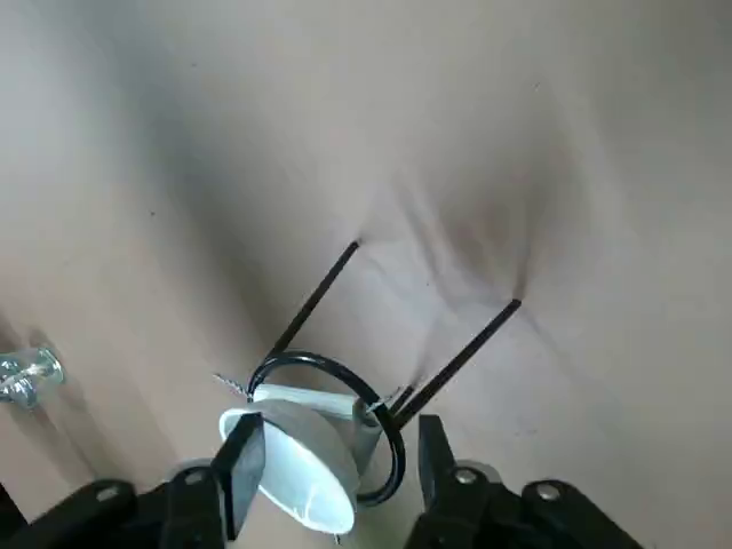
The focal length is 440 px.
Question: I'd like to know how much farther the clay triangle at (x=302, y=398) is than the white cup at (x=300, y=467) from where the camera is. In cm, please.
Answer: 2.7

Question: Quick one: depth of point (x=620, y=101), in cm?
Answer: 20.3

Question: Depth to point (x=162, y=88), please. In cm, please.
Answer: 32.6

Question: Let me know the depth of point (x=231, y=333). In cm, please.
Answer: 39.7

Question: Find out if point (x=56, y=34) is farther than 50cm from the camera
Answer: no

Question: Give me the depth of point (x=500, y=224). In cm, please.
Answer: 25.0

